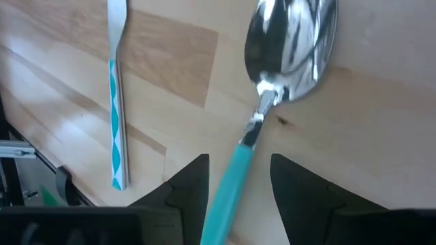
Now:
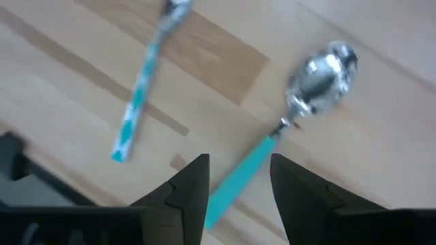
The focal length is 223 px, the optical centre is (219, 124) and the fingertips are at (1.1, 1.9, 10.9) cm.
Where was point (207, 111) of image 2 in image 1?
[175, 121]
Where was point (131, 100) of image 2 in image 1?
[110, 123]
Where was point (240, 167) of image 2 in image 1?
[223, 186]
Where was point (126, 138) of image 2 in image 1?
[117, 164]
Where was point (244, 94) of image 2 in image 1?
[206, 91]
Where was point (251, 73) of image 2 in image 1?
[204, 60]
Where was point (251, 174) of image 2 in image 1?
[235, 194]
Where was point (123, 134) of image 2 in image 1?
[113, 160]
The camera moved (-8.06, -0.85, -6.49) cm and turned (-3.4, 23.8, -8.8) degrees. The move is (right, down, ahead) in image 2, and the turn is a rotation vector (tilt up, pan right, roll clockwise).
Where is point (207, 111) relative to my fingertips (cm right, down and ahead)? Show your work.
In image 1: (175, 121)
Lens distortion: small
Without the rotation = (175, 121) rotated by (3.4, -23.8, 8.8) degrees = (65, 89)
Parallax in x = 65 - 207 = -142 px
Pixels from centre = 65 - 219 = -154 px
Depth = (focal length * move right - pixels from centre * move ahead) / parallax = (223 * (-8.06) - (-154) * (-6.49)) / (-142) = (-1797.38 - 999.46) / (-142) = -2796.84 / (-142) = 19.7 cm
Right of the camera = (x - centre x) * depth / focal length = (207 - 219) * 19.7 / 223 = -1.1 cm
Down from the camera = (y - centre y) * depth / focal length = (111 - 124) * 19.7 / 223 = -1.1 cm
From the fingertips = (right, down, depth) - fingertips = (-1.1, -1.1, 19.7) - (1.1, 1.9, 10.9) = (-2.2, -3.0, 8.8) cm
Between the fingers? no
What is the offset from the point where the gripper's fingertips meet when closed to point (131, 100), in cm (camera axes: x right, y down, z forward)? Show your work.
In image 1: (110, 123)
Lens distortion: small
Without the rotation = (110, 123) rotated by (3.4, -23.8, 8.8) degrees = (-42, 74)
Parallax in x = -42 - 131 = -173 px
Pixels from centre = -42 - 219 = -261 px
Depth = (focal length * move right - pixels from centre * move ahead) / parallax = (223 * (-8.06) - (-261) * (-6.49)) / (-173) = (-1797.38 - 1693.89) / (-173) = -3491.27 / (-173) = 20.2 cm
Right of the camera = (x - centre x) * depth / focal length = (131 - 219) * 20.2 / 223 = -8.0 cm
Down from the camera = (y - centre y) * depth / focal length = (100 - 124) * 20.2 / 223 = -2.2 cm
From the fingertips = (right, down, depth) - fingertips = (-8.0, -2.2, 20.2) - (1.1, 1.9, 10.9) = (-9.1, -4.1, 9.3) cm
Between the fingers? no
